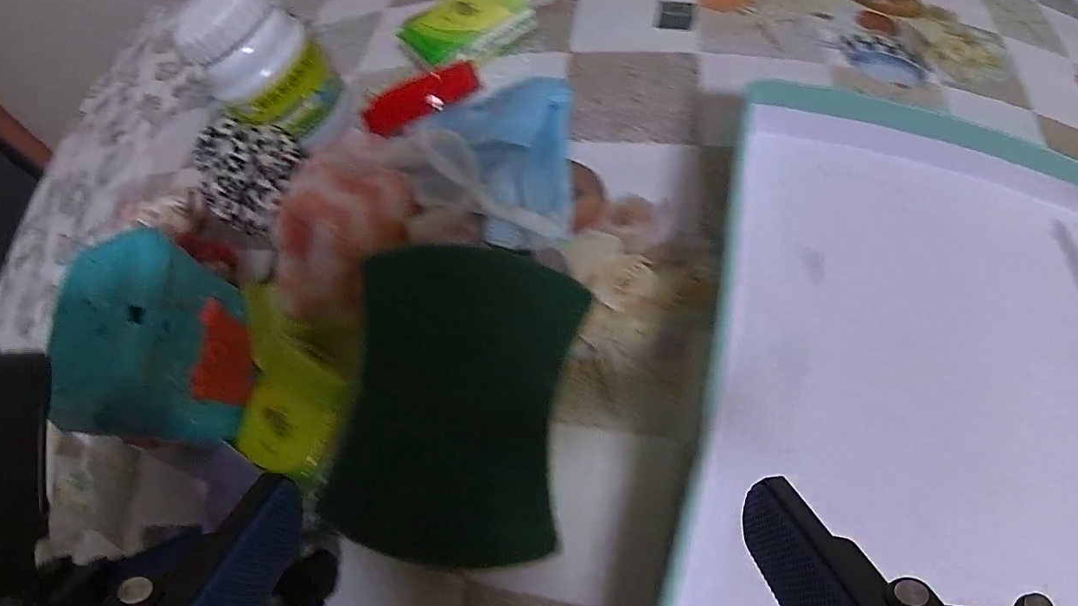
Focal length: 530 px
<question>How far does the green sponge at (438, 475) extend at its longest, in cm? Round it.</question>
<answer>10 centimetres</answer>
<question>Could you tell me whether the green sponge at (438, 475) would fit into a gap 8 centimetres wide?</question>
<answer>yes</answer>
